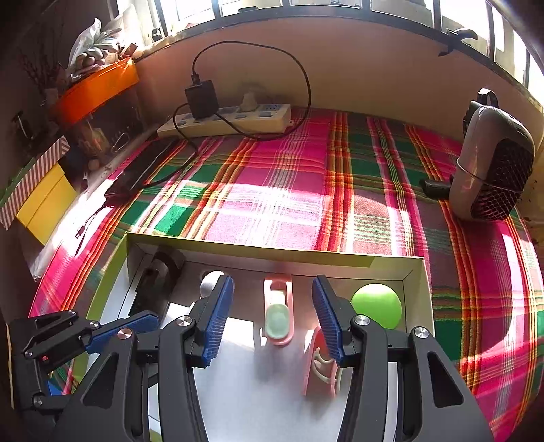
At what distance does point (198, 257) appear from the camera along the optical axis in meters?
0.161

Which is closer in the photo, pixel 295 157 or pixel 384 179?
pixel 384 179

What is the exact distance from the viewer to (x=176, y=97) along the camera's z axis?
40.1 centimetres

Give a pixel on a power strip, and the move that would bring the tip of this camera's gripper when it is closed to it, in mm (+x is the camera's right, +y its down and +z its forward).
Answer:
(233, 118), offset (-62, -217, 177)

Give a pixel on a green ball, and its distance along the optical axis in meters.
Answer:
[375, 305], 0.105 meters

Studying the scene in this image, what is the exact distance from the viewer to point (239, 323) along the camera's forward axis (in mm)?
138

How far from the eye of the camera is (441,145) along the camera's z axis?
0.859ft

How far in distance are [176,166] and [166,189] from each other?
0.054 meters

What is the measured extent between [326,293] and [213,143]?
0.958 ft

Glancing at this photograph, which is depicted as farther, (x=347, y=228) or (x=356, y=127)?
(x=356, y=127)

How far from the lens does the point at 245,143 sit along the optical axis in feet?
0.956

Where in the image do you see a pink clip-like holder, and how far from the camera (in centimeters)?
[279,309], 12.1 centimeters

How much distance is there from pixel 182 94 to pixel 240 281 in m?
0.470

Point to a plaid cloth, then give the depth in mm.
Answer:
(289, 190), 218 mm

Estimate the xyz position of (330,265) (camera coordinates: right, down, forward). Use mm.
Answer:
(41, 25, 136)

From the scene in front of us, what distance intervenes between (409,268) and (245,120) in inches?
11.66

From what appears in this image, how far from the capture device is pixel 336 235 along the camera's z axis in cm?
17.6

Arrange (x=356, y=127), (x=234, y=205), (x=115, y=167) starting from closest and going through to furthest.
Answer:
(x=234, y=205) → (x=356, y=127) → (x=115, y=167)

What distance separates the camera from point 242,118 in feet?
0.991

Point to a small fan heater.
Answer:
[492,169]

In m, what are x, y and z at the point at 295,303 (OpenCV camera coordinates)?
(0.018, 0.053, 0.142)

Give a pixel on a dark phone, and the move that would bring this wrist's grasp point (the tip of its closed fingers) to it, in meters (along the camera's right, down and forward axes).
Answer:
[142,169], offset (-0.199, -0.127, 0.143)

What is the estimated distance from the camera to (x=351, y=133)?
0.951 ft
